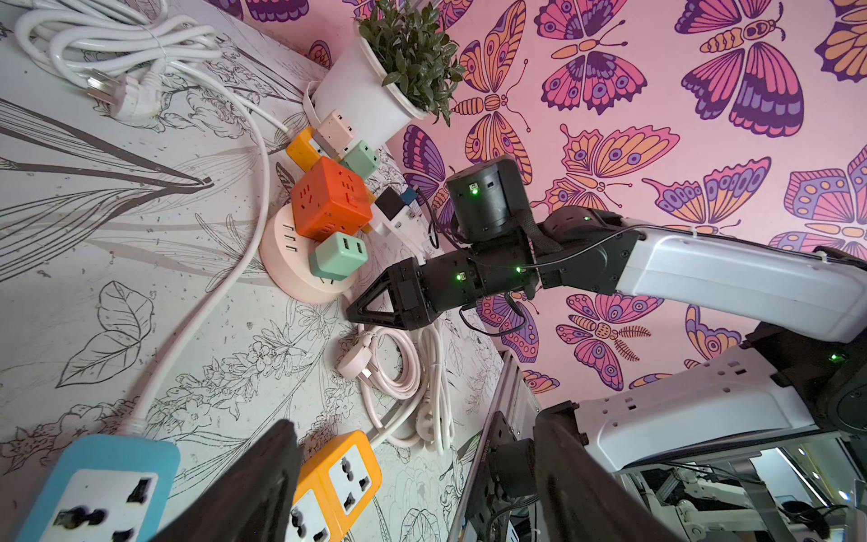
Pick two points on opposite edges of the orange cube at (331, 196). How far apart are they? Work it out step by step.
Actual size ~ 7.9 cm
Endpoints: (292, 205), (365, 189)
Size in pixels = sqrt((365 - 292)**2 + (205 - 189)**2) = 75 px
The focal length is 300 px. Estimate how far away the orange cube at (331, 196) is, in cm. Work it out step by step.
Depth = focal length * actual size / size in pixels = 300 * 7.9 / 75 = 31.6 cm
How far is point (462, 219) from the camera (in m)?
0.27
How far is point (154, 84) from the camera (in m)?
0.27
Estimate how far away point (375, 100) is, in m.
0.45
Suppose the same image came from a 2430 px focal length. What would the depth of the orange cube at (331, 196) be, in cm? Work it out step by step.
Depth = focal length * actual size / size in pixels = 2430 * 7.9 / 75 = 256.0 cm
